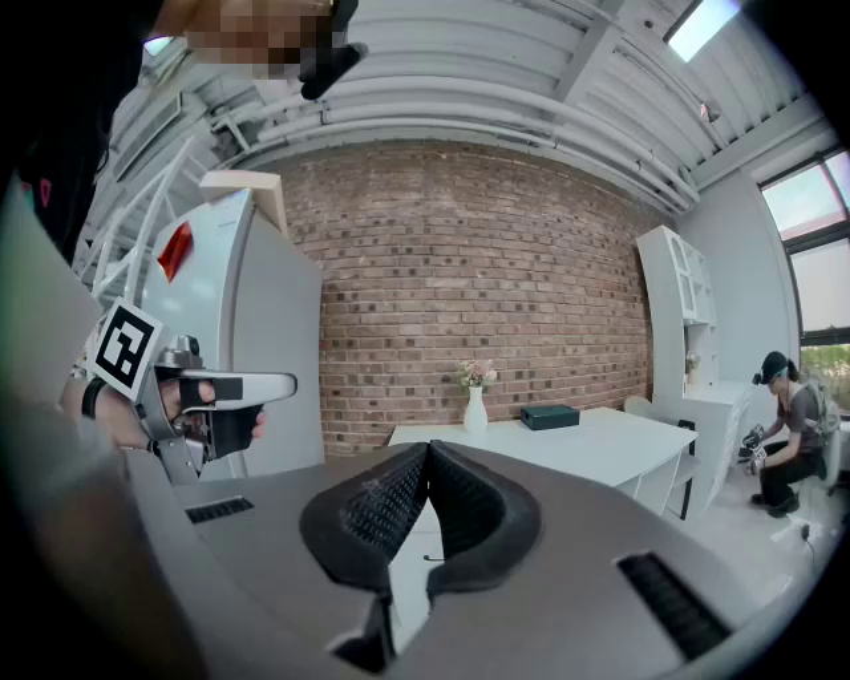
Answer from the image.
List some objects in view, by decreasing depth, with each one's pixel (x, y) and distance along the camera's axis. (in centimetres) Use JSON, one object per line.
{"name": "pink flower bouquet", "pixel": [470, 373], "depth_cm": 85.1}
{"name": "white flower vase", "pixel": [476, 415], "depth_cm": 83.2}
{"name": "dark green box", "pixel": [549, 416], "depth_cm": 79.7}

